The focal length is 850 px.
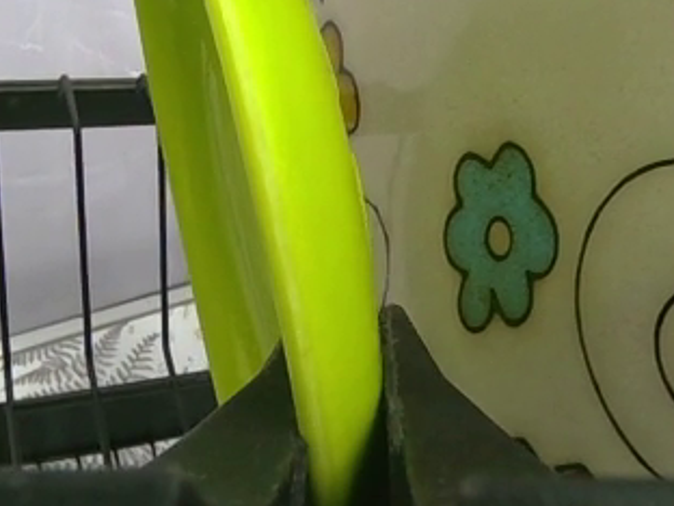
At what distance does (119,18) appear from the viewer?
40.2 cm

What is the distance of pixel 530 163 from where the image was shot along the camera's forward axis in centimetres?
15.5

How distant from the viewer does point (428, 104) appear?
7.26 inches

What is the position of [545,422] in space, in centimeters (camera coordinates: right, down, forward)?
(3.8, 3.0, 15.4)

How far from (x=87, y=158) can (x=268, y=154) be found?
15.24 inches

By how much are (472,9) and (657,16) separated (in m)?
0.050

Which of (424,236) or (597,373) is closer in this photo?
(597,373)

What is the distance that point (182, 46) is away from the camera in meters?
0.194

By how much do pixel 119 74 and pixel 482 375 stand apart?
30.9cm

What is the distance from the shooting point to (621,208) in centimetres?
13.5

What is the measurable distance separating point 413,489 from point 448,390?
0.107ft

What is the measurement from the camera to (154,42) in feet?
0.644

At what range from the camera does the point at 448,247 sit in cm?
18.0

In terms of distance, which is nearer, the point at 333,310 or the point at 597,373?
the point at 333,310

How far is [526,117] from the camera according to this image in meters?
0.155

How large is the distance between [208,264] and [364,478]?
116 millimetres

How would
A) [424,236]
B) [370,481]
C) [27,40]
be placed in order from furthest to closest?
[27,40], [424,236], [370,481]

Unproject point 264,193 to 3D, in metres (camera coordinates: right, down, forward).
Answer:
(-0.008, -0.006, 0.090)

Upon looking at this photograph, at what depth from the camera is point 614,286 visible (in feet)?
0.448

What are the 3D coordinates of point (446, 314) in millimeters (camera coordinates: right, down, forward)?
(23, 13, 182)

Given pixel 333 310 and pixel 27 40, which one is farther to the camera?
pixel 27 40

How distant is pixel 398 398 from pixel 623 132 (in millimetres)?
62

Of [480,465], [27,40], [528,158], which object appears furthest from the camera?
[27,40]
